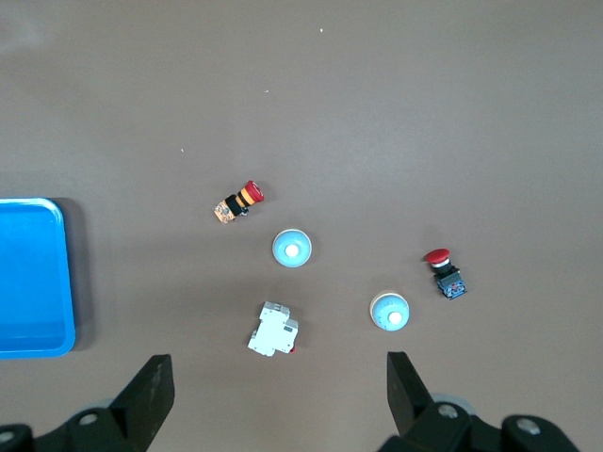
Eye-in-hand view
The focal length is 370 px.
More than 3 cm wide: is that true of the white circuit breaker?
Yes.
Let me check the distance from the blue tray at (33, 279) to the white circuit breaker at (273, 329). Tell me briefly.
Somewhere around 41.8 cm.
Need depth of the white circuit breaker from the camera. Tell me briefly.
It's 58.6 cm away.
